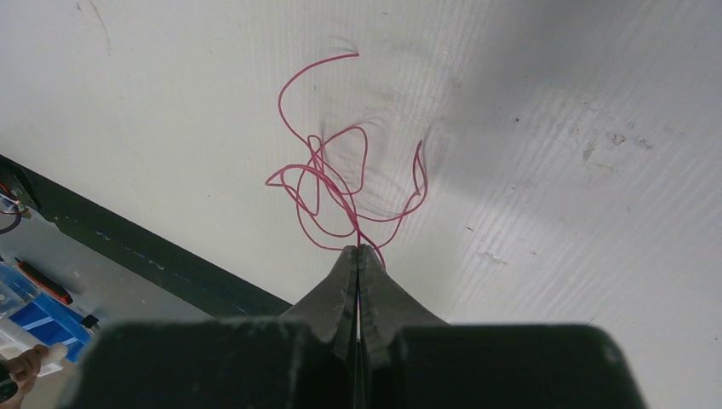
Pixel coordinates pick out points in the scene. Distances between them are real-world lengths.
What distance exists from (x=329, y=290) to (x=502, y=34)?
12.2 cm

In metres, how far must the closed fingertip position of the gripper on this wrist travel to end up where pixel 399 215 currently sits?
0.083

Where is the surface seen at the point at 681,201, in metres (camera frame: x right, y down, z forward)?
(0.138, -0.001, 0.153)

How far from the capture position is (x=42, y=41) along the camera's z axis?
27.5cm

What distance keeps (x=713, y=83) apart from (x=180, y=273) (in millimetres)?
481

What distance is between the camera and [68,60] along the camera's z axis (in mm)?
277

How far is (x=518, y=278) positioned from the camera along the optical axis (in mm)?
218

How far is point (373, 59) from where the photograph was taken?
17.4 centimetres

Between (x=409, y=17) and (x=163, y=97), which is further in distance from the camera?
(x=163, y=97)

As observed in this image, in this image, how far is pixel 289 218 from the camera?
10.99 inches

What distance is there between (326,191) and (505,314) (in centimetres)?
14.6

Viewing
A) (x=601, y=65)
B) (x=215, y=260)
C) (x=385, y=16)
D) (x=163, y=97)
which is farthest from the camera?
(x=215, y=260)

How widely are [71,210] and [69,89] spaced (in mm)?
244

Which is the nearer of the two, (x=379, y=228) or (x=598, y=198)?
(x=598, y=198)

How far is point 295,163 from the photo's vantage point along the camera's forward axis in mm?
239

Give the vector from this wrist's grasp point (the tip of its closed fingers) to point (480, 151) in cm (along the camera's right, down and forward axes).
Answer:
(6.1, -4.4, 3.0)

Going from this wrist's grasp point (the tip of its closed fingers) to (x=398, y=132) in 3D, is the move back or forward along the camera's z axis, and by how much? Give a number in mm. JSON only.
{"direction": "forward", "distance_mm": 43}

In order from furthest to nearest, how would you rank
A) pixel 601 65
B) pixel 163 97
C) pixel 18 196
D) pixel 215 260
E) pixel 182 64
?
pixel 18 196
pixel 215 260
pixel 163 97
pixel 182 64
pixel 601 65

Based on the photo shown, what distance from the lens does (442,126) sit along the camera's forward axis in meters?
0.180

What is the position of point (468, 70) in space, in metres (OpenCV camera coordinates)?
(0.048, -0.059, 0.158)

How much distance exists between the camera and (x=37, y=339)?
1130mm

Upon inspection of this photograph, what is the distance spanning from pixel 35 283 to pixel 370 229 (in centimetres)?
92.8

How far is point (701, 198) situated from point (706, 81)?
5.1 cm

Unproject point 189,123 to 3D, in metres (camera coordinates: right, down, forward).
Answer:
(-0.122, -0.058, 0.262)

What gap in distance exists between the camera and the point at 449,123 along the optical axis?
0.177m

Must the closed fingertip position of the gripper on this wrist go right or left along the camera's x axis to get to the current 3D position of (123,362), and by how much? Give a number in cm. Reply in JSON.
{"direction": "left", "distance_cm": 1.8}

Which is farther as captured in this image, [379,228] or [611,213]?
[379,228]
